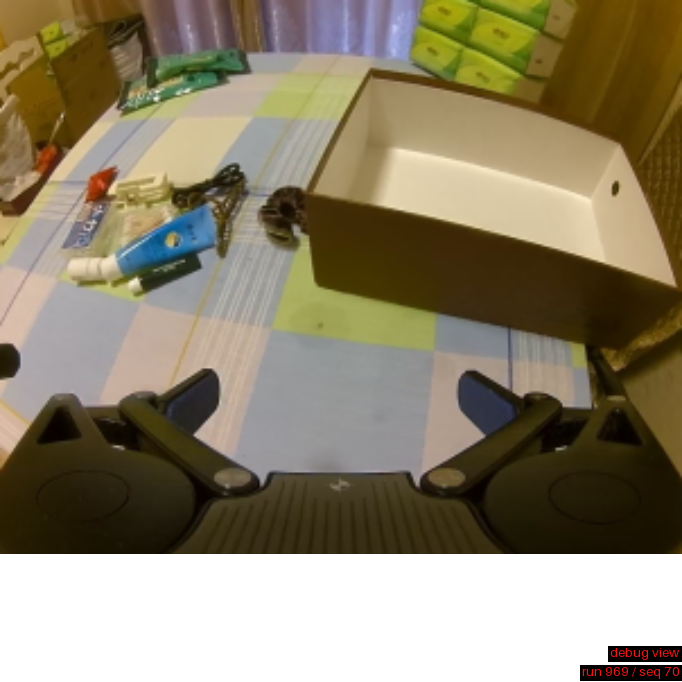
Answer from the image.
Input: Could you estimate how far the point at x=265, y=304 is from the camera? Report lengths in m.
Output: 0.338 metres
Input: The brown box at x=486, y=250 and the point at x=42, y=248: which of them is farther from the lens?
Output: the point at x=42, y=248
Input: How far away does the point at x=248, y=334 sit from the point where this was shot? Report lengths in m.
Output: 0.319 metres
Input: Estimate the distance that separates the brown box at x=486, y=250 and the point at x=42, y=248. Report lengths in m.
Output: 0.541 metres
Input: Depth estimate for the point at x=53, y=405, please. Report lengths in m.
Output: 0.066 metres
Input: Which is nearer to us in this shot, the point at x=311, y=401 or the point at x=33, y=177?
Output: the point at x=311, y=401
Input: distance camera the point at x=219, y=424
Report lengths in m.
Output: 0.271 metres
